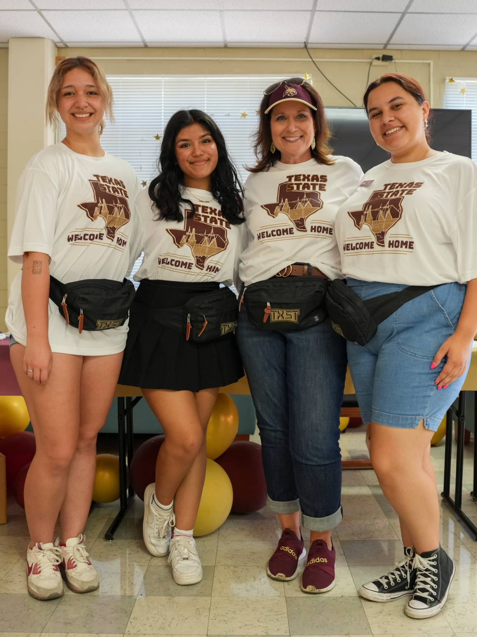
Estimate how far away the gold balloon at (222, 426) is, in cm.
237.9
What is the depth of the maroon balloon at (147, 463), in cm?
236.5
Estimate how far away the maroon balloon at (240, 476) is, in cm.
244.7
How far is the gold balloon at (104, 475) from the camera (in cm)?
255.7
